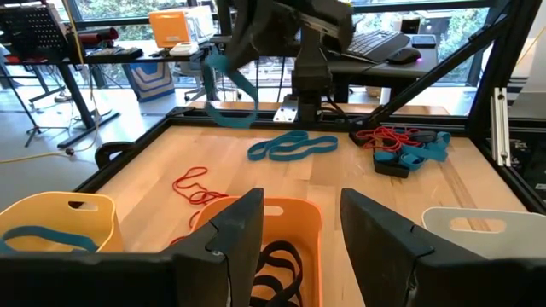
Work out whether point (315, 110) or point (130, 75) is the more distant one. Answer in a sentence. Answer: Of point (315, 110) and point (130, 75), the one with the larger depth is point (130, 75).
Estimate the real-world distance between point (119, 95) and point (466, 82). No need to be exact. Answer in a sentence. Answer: From point (119, 95) to point (466, 82) it is 4.10 meters.
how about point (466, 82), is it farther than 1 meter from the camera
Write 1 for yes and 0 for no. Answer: 1
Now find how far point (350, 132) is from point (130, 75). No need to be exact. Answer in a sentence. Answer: Point (350, 132) lies at a distance from point (130, 75) of about 3.25 meters.
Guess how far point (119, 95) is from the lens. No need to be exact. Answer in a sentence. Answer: Point (119, 95) is at a depth of 3.45 meters.
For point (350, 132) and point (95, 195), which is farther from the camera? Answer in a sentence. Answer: Checking point (350, 132) against point (95, 195), the farther from the camera turns out to be point (350, 132).
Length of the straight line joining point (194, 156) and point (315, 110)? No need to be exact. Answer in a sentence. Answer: As the crow flies, point (194, 156) to point (315, 110) is 0.29 meters.
